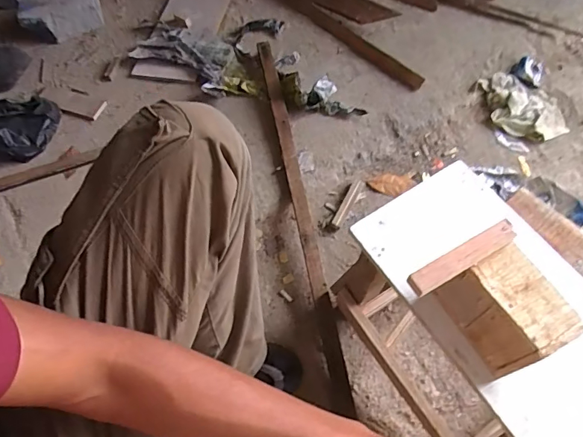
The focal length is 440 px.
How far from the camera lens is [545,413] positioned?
0.530 m

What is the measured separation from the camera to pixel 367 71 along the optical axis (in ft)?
3.808

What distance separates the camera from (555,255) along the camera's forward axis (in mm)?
649

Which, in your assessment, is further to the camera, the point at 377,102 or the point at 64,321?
the point at 377,102

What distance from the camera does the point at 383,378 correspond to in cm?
79.8

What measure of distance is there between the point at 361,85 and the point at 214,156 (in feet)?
2.769

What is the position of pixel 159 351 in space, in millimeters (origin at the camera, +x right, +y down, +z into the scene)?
(-106, 107, 352)

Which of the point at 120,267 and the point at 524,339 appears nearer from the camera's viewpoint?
the point at 120,267

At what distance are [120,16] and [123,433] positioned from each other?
3.941ft

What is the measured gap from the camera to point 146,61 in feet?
3.771

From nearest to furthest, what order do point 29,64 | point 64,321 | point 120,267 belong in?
point 64,321 < point 120,267 < point 29,64

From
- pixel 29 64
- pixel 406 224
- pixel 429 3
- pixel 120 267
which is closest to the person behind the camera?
pixel 120 267

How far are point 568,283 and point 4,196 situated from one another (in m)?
1.079

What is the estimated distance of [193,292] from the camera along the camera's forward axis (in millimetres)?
409

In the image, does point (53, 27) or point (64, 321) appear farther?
point (53, 27)

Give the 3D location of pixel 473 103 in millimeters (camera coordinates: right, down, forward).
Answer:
(455, -287, 1103)

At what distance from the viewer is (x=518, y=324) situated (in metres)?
0.457

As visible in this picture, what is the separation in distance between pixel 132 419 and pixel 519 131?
105.7cm

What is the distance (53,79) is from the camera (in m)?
1.140

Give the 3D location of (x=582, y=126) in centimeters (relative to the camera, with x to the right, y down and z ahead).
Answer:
(71.4, -22.7, 108.1)

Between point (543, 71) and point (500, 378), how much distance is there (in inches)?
36.61

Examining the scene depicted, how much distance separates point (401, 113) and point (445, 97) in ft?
0.428

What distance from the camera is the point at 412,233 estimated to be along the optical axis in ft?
2.126
